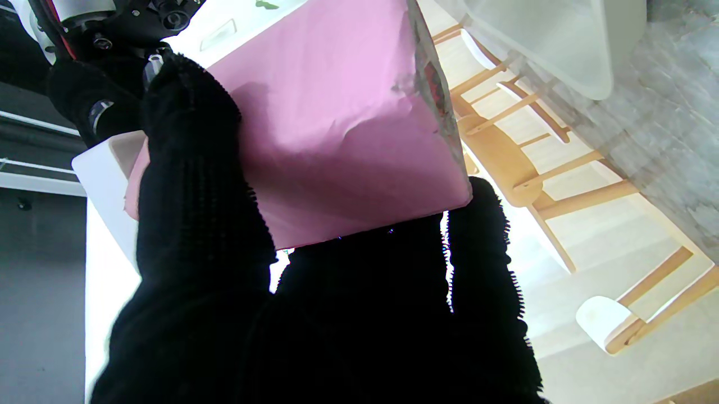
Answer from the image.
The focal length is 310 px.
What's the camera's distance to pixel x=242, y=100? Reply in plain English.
Somewhere near 9.9 centimeters.
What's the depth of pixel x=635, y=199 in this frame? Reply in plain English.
Somewhere near 35.6 centimeters.
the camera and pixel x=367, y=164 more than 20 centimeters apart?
nope
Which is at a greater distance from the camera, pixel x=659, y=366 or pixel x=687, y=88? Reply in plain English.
Pixel x=659, y=366, I'd say.
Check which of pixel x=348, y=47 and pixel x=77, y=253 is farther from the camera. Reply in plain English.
Pixel x=77, y=253, by depth.
